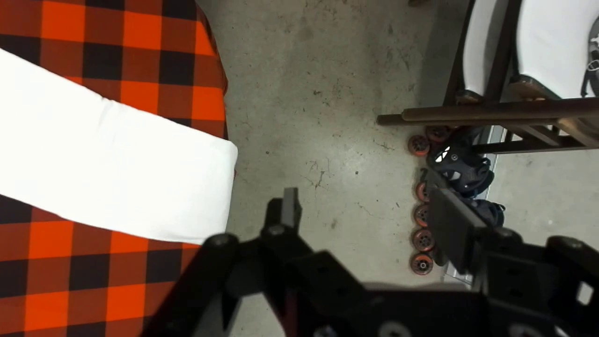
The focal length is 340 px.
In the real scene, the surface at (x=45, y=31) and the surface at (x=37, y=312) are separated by 11.9 inches, point to point.
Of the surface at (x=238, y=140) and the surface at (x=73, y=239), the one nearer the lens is the surface at (x=73, y=239).
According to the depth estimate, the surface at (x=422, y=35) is 54.5 inches from the camera.
